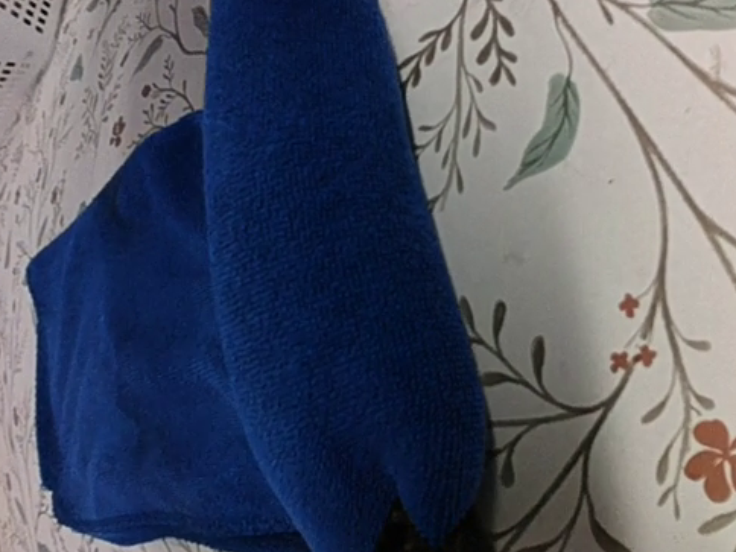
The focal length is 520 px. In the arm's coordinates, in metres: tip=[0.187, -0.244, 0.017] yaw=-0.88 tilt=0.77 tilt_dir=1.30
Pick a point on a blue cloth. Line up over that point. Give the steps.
Blue cloth: pixel (259, 374)
Where the gripper would land: (467, 497)
Offset right in the picture ≈ -0.027 m
Offset up in the picture ≈ 0.029 m
Picture right, in the arm's axes = (cos(yaw), sin(yaw)) = (cos(-0.88), sin(-0.88)) = (0.637, -0.771)
Picture up, in the arm's axes = (-sin(yaw), cos(yaw)) = (0.771, 0.637)
Move = offset right · picture right + offset up · picture up = -0.027 · (0.637, -0.771) + 0.029 · (0.771, 0.637) = (0.005, 0.039) m
Goal = tip + move = (0.187, -0.244) + (0.005, 0.039) = (0.192, -0.205) m
Distance to move = √(0.005² + 0.039²) = 0.039 m
Lined up already (within 0.02 m)? 0.039 ≥ 0.02, so no
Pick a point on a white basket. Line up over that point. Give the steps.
White basket: pixel (8, 44)
Where the gripper would land: (467, 497)
Offset right in the picture ≈ -0.359 m
Offset up in the picture ≈ 0.244 m
Picture right, in the arm's axes = (cos(yaw), sin(yaw)) = (cos(-0.88), sin(-0.88)) = (0.637, -0.771)
Picture up, in the arm's axes = (-sin(yaw), cos(yaw)) = (0.771, 0.637)
Move = offset right · picture right + offset up · picture up = -0.359 · (0.637, -0.771) + 0.244 · (0.771, 0.637) = (-0.041, 0.432) m
Goal = tip + move = (0.187, -0.244) + (-0.041, 0.432) = (0.146, 0.188) m
Distance to move = √((-0.041)² + 0.432²) = 0.434 m
Lined up already (within 0.02 m)? 0.434 ≥ 0.02, so no
